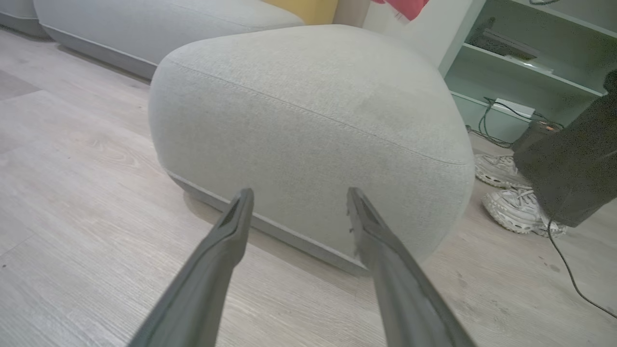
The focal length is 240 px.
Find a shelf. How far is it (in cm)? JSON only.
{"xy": [564, 83], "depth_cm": 117.1}
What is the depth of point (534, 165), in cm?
84.3
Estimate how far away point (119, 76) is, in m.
1.021
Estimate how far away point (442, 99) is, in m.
0.439
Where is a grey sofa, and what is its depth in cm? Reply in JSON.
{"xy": [144, 29], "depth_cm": 86.3}
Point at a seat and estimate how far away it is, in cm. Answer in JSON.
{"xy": [309, 110], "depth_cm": 34.4}
